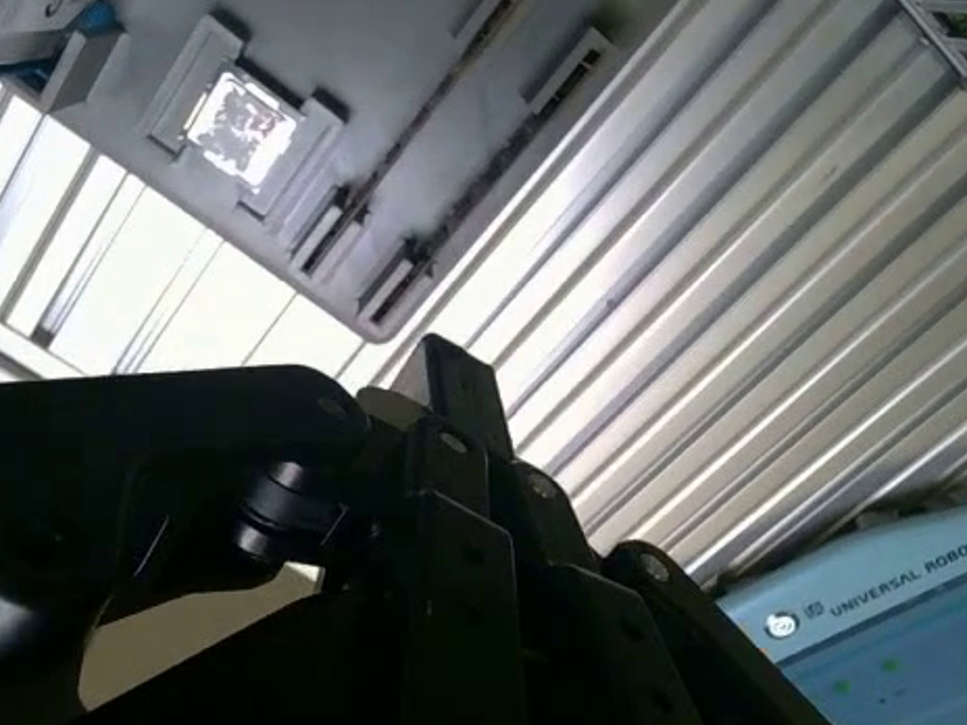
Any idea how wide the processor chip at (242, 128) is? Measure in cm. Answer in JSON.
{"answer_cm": 3.6}

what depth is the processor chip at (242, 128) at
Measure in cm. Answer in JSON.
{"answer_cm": 31.9}

